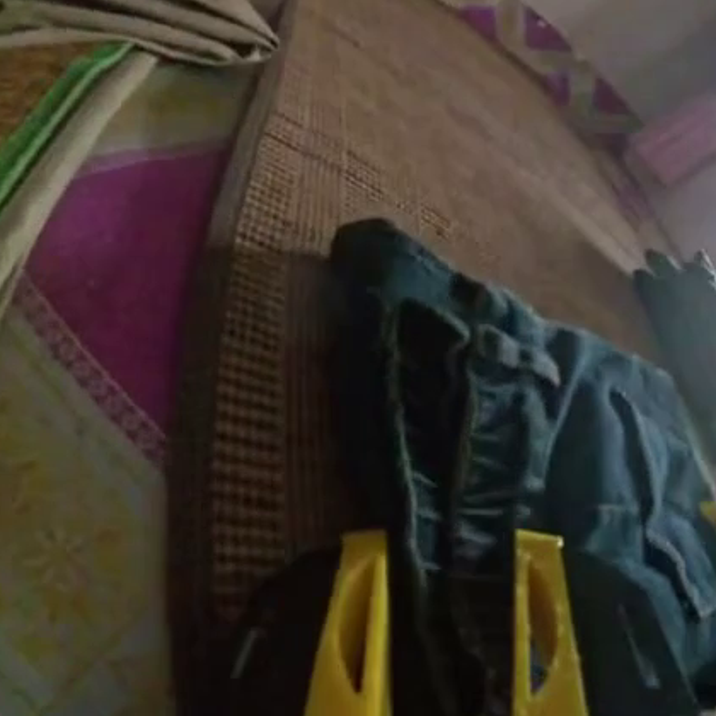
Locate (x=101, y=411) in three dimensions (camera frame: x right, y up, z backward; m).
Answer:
(-0.099, -0.014, -0.177)

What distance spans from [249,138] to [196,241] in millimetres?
102

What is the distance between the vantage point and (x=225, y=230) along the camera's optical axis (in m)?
0.255

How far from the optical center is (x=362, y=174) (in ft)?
1.207

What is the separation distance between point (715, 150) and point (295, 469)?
7.221 feet

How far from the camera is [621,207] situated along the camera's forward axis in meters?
1.177

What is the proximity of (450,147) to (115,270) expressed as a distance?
43.0 cm

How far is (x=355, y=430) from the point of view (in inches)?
8.20

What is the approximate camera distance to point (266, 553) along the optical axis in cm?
16.7

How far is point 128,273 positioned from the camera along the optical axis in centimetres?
22.1

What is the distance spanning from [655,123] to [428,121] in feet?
5.879

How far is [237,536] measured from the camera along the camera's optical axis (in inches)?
6.54

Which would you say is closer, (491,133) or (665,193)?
(491,133)

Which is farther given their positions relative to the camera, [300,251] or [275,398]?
[300,251]

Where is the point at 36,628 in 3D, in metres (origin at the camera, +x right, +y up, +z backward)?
(-0.107, -0.073, -0.120)

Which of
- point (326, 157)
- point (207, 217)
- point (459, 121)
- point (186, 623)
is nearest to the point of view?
point (186, 623)

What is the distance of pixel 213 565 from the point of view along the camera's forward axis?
0.156 meters

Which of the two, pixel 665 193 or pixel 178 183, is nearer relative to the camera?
pixel 178 183

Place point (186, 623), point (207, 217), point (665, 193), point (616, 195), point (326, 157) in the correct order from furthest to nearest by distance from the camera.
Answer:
point (665, 193)
point (616, 195)
point (326, 157)
point (207, 217)
point (186, 623)

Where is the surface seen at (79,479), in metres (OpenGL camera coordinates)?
(-0.101, -0.035, -0.157)

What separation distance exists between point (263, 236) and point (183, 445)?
13.1 centimetres

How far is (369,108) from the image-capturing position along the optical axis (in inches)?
18.17

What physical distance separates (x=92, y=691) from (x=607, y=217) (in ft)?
3.636
